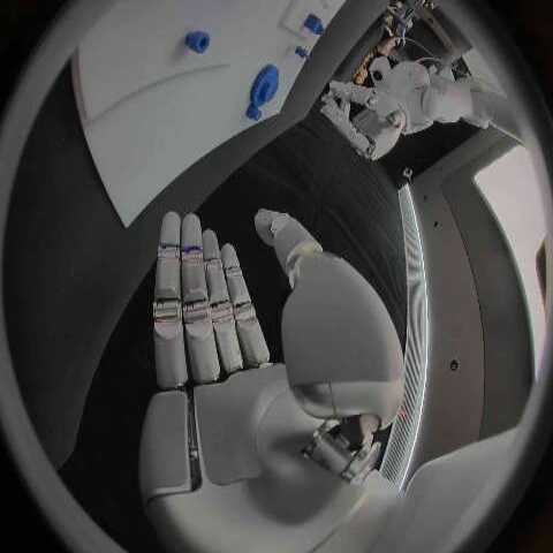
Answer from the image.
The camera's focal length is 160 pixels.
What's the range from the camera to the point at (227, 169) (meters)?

0.34 meters

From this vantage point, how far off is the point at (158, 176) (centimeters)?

14 centimeters

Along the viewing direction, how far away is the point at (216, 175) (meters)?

0.31 meters

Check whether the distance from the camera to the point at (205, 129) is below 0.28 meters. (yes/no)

yes

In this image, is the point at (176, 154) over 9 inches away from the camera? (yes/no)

no

